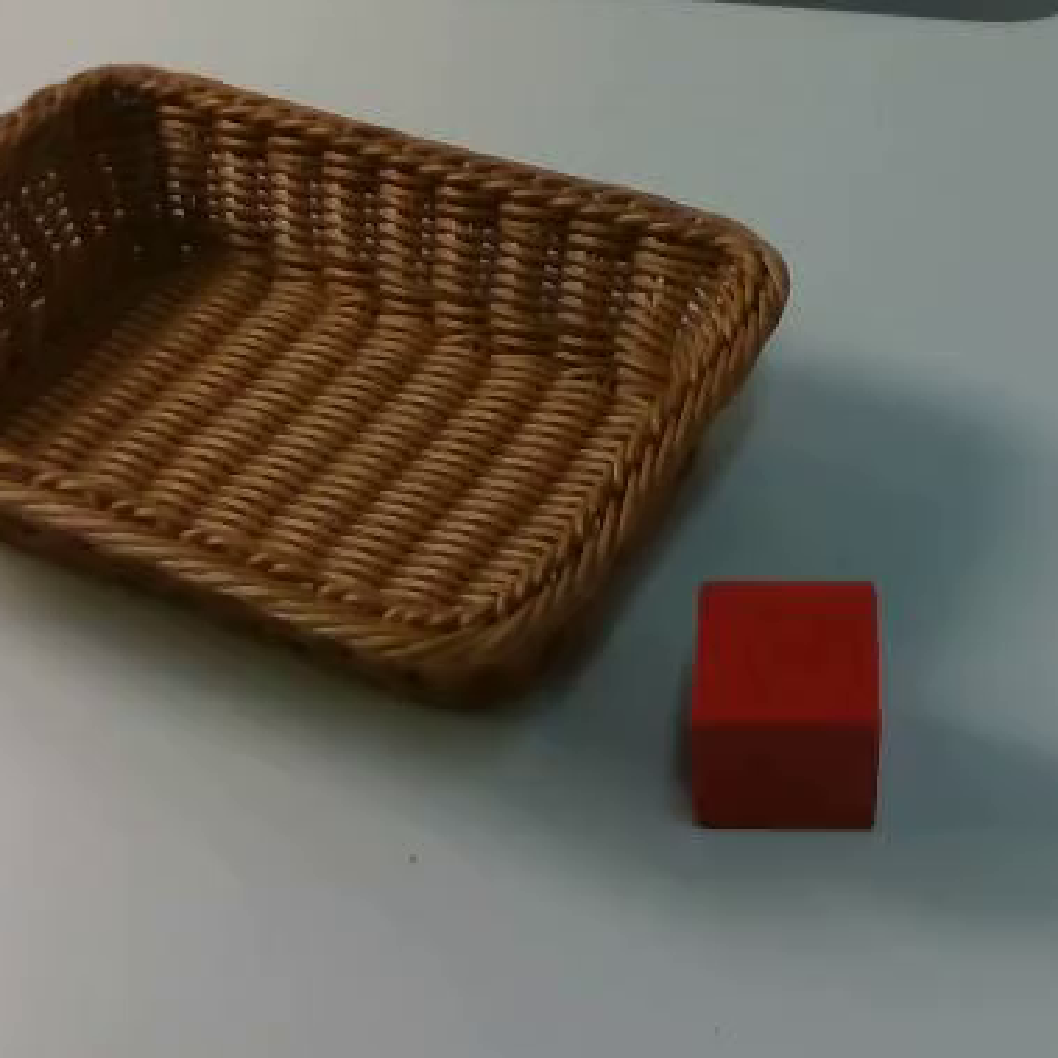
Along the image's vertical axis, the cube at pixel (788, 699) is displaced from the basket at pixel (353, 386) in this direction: down.
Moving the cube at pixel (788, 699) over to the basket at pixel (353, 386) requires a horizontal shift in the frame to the left.
